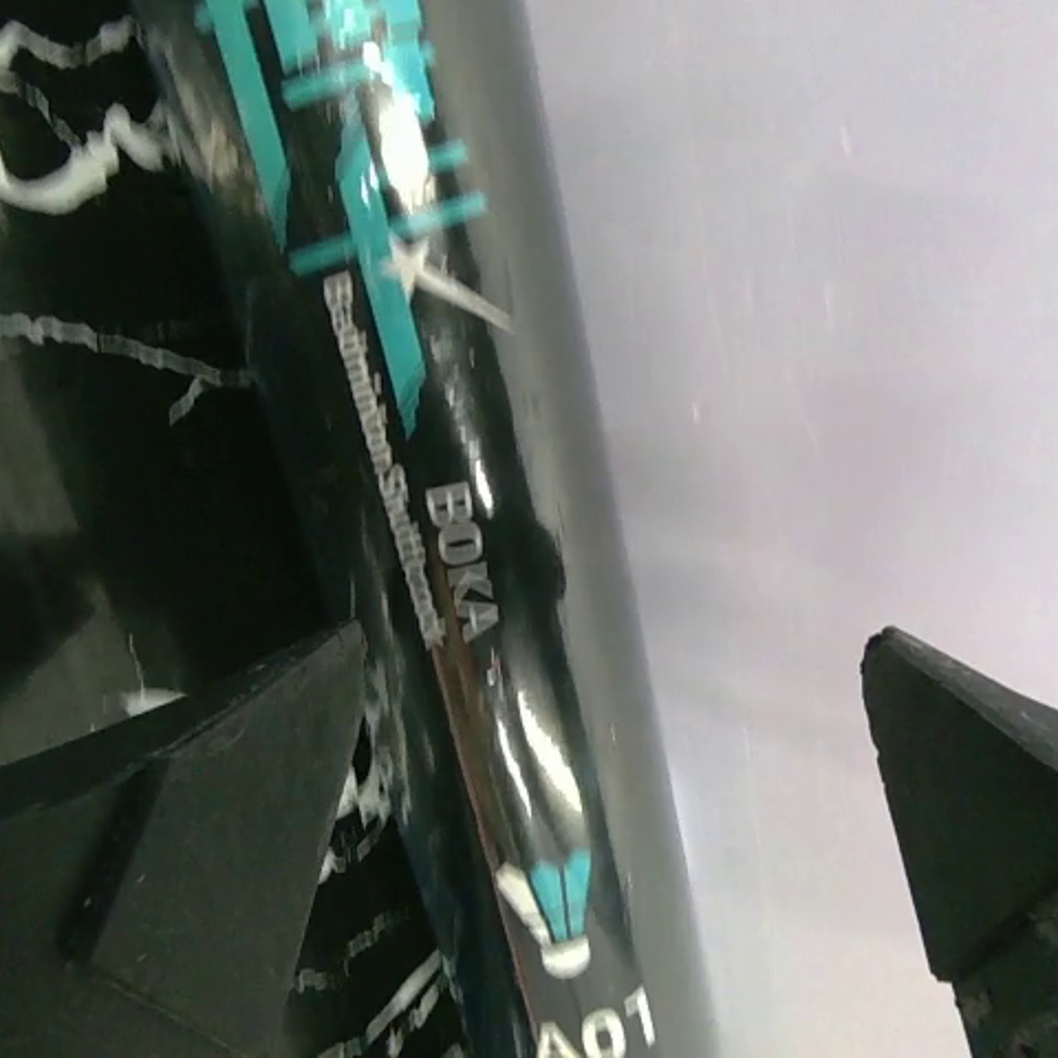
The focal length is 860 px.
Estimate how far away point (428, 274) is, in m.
0.13
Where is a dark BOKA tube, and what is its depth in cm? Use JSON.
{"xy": [364, 137], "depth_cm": 12.3}
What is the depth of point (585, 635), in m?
0.17
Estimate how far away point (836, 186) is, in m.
0.15
